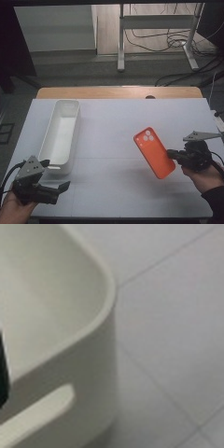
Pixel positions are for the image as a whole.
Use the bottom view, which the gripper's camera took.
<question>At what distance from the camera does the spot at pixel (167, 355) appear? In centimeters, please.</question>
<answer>24.2 cm.</answer>
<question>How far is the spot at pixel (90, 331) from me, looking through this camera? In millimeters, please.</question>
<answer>143 mm.</answer>
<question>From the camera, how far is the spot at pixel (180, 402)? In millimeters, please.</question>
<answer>227 mm.</answer>
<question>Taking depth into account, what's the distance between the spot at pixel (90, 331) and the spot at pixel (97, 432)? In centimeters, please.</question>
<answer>8.3 cm.</answer>
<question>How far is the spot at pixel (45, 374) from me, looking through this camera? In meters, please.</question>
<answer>0.145 m.</answer>
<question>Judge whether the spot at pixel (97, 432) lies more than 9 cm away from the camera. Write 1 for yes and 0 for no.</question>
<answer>1</answer>
